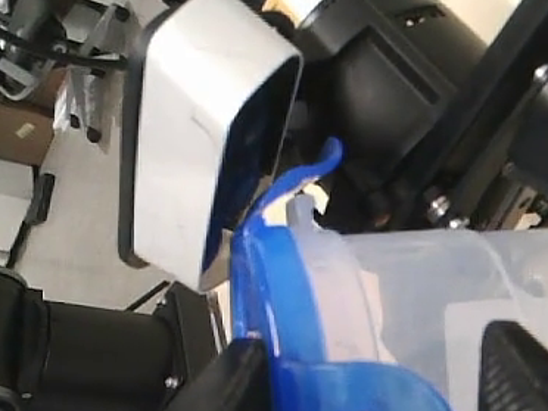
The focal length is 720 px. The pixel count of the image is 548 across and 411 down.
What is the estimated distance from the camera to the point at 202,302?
54.7 cm

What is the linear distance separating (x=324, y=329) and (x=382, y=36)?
131 mm

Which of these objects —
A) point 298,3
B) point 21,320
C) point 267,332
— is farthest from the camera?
point 21,320

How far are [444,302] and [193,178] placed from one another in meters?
0.08

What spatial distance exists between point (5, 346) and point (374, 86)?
346 millimetres

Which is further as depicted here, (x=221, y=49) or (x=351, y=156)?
(x=351, y=156)

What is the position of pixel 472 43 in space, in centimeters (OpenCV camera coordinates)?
(6.2, -5.1, 22.5)

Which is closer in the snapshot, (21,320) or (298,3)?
(298,3)

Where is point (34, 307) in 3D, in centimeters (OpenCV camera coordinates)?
(-15.8, 6.8, 50.4)

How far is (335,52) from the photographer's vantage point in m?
0.23

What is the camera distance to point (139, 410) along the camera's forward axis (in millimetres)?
517

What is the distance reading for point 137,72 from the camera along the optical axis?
184mm

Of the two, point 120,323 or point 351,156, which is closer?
point 351,156

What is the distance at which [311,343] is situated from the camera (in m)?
0.12

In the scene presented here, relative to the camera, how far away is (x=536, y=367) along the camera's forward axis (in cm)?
9.5

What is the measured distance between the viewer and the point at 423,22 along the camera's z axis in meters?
0.23

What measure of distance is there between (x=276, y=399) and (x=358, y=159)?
0.12m

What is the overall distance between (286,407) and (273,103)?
3.87 inches

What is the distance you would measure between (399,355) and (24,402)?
40.4cm

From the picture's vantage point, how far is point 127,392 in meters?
0.51

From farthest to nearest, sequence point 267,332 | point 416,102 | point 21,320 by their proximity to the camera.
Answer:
point 21,320 > point 416,102 > point 267,332

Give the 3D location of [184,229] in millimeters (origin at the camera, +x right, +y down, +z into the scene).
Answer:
(-24, 6, 198)

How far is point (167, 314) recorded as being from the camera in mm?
538
